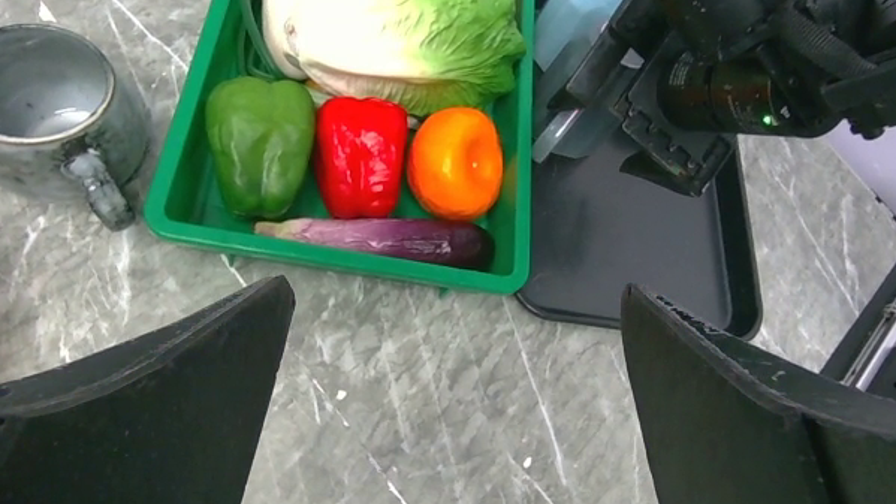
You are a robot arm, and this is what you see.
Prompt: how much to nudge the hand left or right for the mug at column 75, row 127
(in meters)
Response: Left 0.220 meters.

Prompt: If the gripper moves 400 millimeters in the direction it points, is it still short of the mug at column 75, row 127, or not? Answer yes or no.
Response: No.

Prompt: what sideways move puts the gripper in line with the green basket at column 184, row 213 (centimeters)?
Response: Left 18.7 centimeters.

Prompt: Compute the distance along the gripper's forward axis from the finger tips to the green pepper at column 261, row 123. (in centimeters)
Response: Approximately 20.8 centimeters.

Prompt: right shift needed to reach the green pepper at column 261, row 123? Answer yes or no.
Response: No.

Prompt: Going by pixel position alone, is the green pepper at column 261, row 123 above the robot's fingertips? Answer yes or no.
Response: Yes.

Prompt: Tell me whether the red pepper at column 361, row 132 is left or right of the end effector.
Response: Left.

